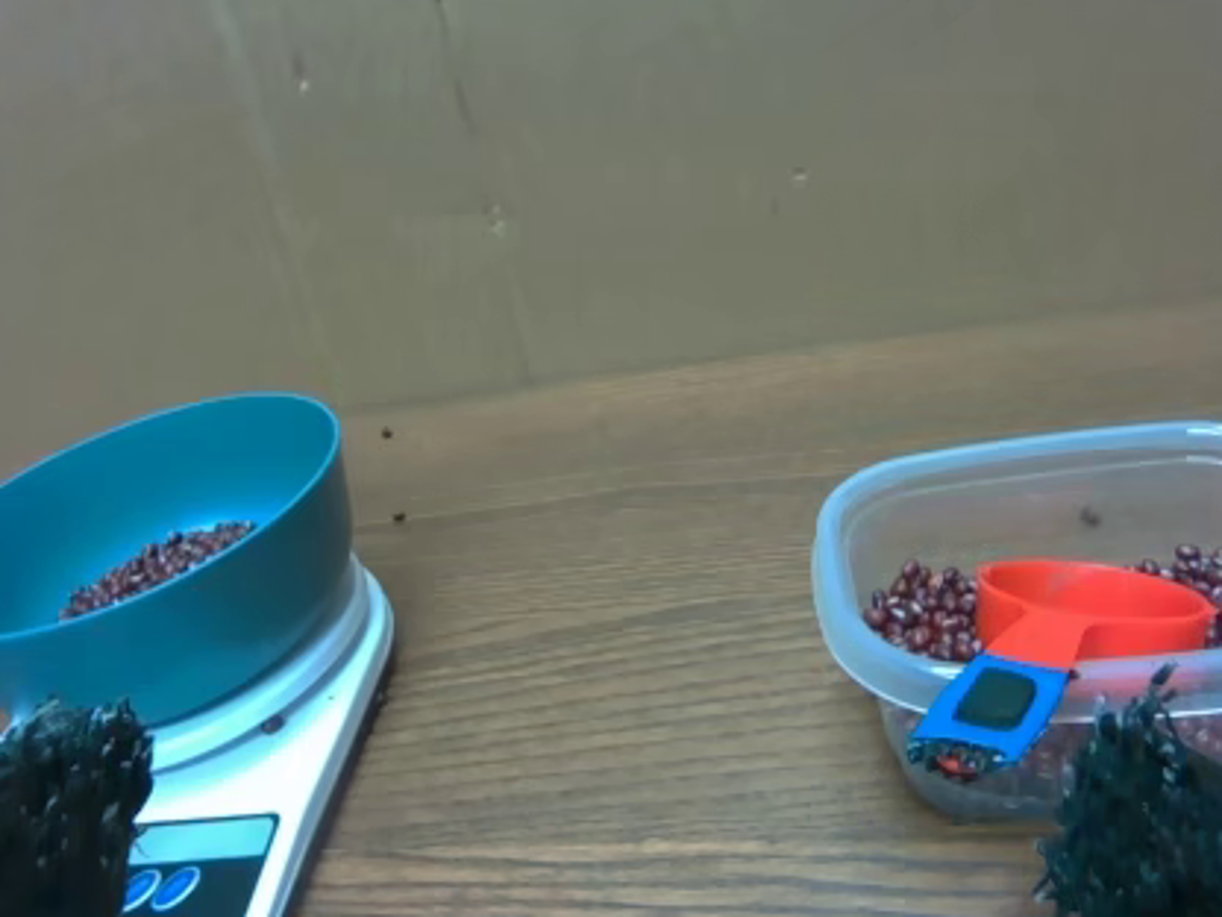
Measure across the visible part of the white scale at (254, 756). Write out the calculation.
Physical size ≈ 6.4 cm
Edge pixels: (173, 723), (337, 794)
Size in pixels = √((337 - 173)² + (794 - 723)²) = 179 px
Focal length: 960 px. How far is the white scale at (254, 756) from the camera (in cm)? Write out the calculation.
Distance = focal length · physical size / size in pixels = 960 · 6.4 / 179 = 34.3 cm
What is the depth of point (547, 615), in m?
0.42
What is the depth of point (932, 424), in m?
0.50
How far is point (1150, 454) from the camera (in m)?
0.32
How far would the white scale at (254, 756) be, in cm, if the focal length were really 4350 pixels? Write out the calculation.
Distance = focal length · physical size / size in pixels = 4350 · 6.4 / 179 = 155.5 cm
